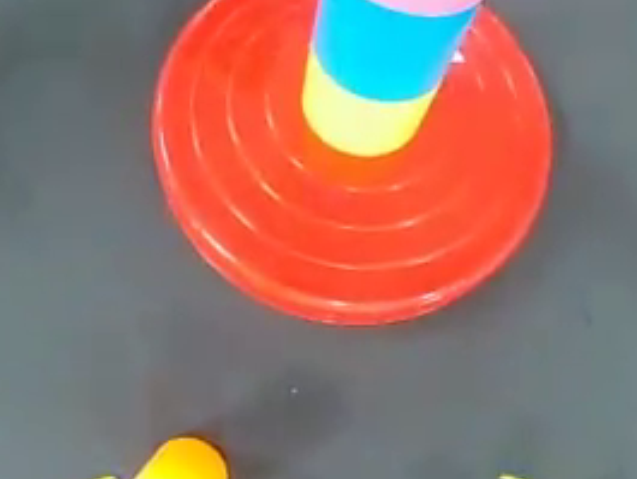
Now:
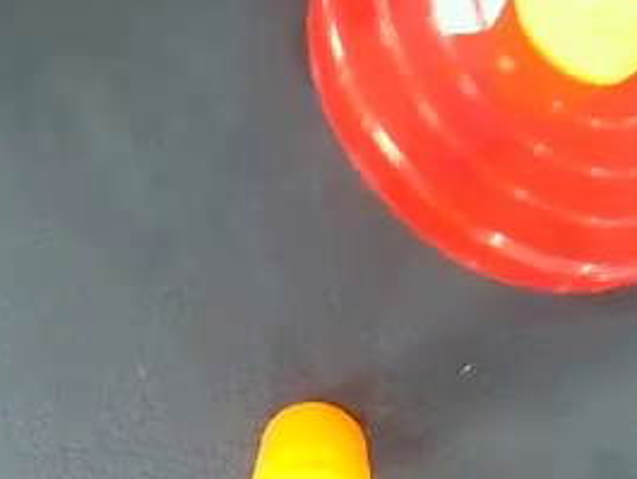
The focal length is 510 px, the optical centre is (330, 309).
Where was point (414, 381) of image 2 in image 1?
[259, 410]
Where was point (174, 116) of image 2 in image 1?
[65, 225]
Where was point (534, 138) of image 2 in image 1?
[325, 211]
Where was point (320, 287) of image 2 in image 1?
[179, 345]
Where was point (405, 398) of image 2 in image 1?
[253, 423]
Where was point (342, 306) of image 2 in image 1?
[196, 358]
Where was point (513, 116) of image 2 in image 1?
[300, 197]
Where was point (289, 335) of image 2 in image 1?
[161, 383]
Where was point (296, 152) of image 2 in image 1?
[153, 245]
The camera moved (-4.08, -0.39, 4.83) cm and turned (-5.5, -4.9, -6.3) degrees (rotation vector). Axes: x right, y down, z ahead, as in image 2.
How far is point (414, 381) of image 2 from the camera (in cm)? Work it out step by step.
Same point in image 1: (259, 410)
Lens distortion: small
Corrected for the turn = (259, 410) rotated by (5.5, 4.9, 6.3) degrees = (296, 354)
Parallax in x = 296 − 414 = -118 px
Pixels from centre = 296 − 330 = -34 px
Depth = (focal length × move right − pixels from centre × move ahead) ÷ parallax = (510 × (-4.08) − (-34) × 4.83) ÷ (-118) = (-2080.8 − (-164.22)) ÷ (-118) = -1916.58 ÷ (-118) = 16.2 cm
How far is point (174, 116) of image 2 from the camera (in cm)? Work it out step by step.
Same point in image 1: (65, 225)
Lens distortion: too large to triangulate
Depth ≈ 15.1 cm
